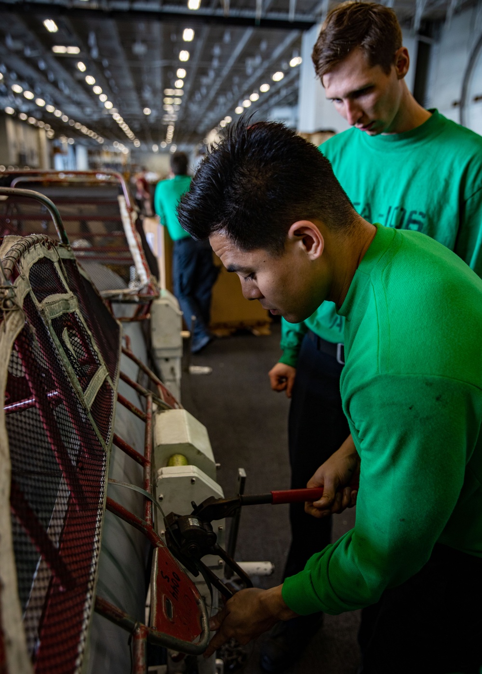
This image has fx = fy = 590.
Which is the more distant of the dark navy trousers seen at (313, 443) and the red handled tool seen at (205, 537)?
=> The dark navy trousers.
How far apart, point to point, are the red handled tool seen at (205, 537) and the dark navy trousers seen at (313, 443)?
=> ~73 centimeters.
